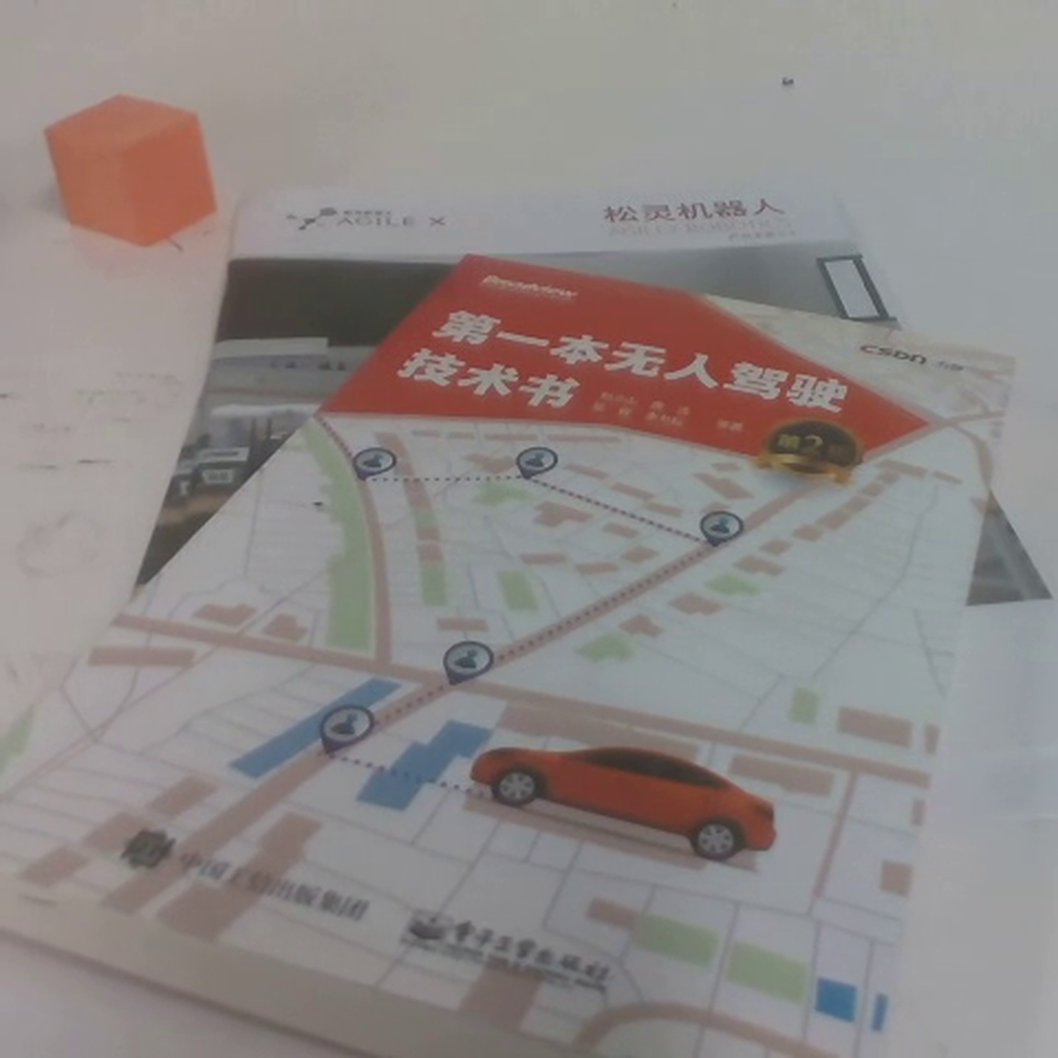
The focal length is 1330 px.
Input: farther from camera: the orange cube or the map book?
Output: the orange cube
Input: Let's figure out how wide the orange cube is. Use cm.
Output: about 5.1 cm
